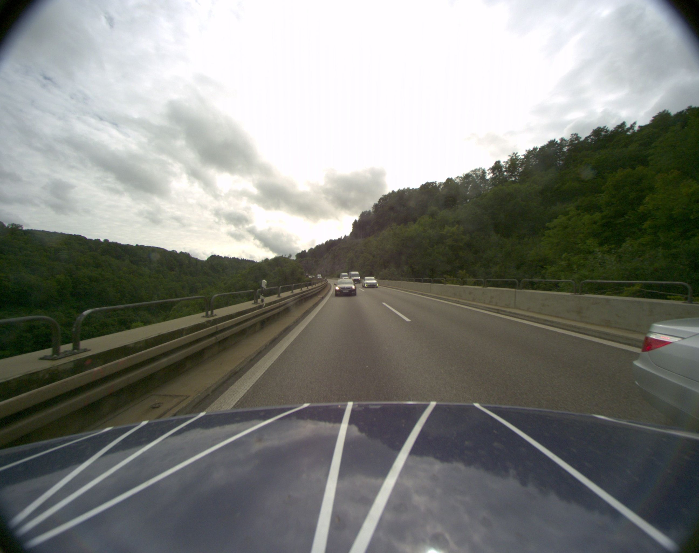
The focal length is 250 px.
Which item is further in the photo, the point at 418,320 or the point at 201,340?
the point at 418,320

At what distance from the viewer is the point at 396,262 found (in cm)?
6625

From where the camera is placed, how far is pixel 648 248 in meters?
16.0

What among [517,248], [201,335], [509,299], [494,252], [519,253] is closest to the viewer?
[201,335]

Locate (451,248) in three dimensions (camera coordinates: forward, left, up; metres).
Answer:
(65.83, -27.02, 8.27)

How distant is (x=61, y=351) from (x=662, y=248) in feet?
77.6

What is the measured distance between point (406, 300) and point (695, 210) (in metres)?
15.1

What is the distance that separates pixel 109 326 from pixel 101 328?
0.26 feet

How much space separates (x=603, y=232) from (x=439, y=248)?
3885cm

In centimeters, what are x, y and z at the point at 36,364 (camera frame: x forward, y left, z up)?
(210, 269, -73)

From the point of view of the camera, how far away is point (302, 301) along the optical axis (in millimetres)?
13496

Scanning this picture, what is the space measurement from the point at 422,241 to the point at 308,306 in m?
58.4

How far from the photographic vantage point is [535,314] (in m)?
8.33

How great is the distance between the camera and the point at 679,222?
13.7 meters

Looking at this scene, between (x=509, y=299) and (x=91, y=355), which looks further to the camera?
(x=509, y=299)

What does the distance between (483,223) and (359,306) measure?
73959 mm

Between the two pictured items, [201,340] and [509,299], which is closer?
[201,340]

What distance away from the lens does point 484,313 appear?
32.2ft

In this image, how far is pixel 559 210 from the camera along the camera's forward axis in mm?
61535

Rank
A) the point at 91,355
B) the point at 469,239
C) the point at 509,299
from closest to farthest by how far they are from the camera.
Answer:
the point at 91,355 < the point at 509,299 < the point at 469,239

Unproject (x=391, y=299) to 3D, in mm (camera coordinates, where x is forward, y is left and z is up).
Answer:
(16635, -2791, -1364)

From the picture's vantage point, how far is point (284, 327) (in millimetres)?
8003

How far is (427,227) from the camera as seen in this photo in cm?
6643
